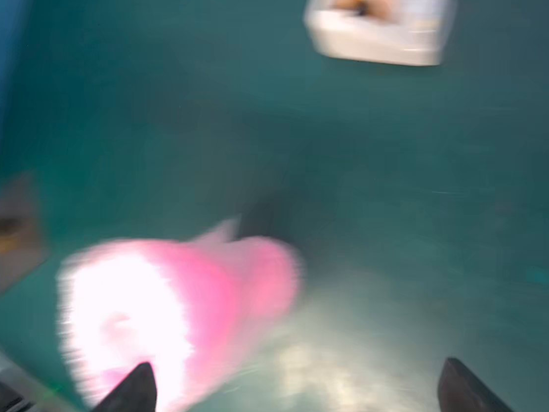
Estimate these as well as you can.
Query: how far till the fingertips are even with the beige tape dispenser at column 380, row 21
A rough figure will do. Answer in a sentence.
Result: Looking down the gripper's axis, the fingertips are behind the beige tape dispenser at column 380, row 21 by 11 in.
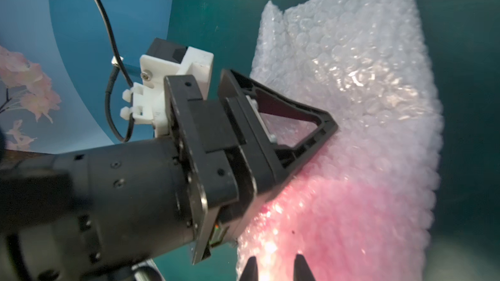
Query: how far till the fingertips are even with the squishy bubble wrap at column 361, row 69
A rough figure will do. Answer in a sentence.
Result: Looking down the gripper's axis, the fingertips are behind the squishy bubble wrap at column 361, row 69 by 3 in.
